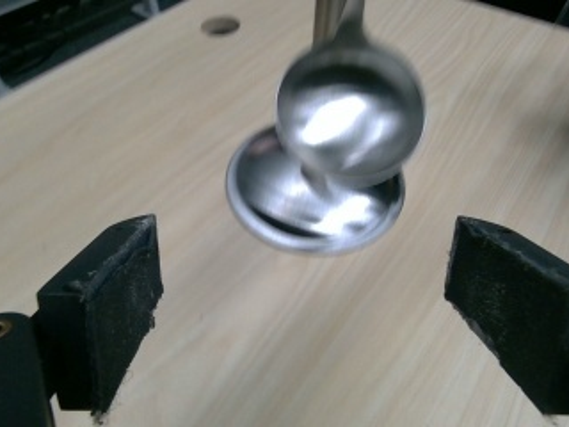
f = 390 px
The ladle near [351, 114] or point [457, 281]: which one is farther away from the camera?
ladle near [351, 114]
Between point [429, 150] and point [239, 383], what's closest to the camera?
point [239, 383]
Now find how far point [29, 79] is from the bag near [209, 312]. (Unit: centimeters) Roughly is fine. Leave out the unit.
no bag in this image
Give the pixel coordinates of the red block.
not in view
